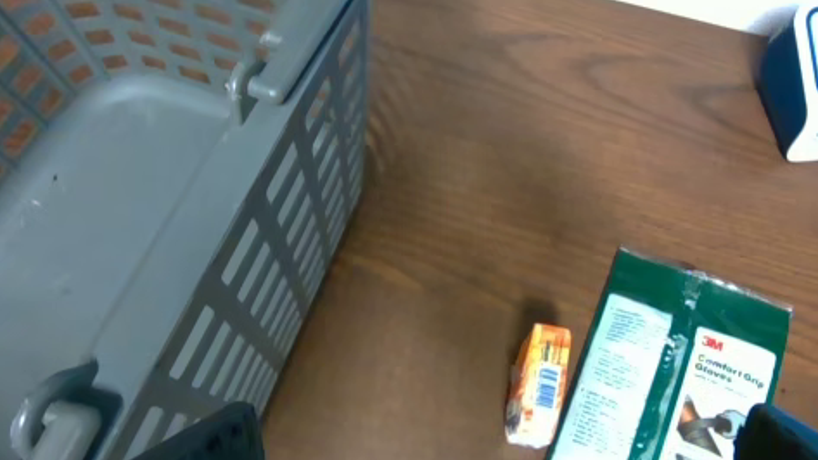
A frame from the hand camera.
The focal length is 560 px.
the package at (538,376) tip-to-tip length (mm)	77
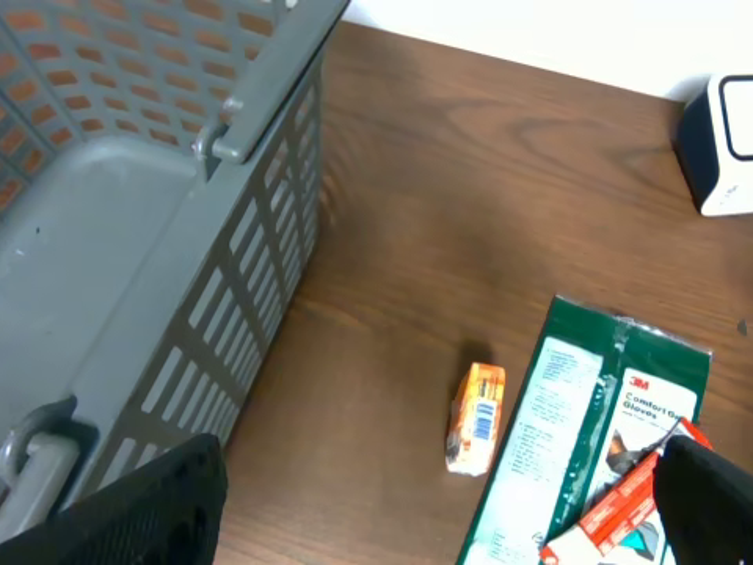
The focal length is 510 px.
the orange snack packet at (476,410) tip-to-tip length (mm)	77
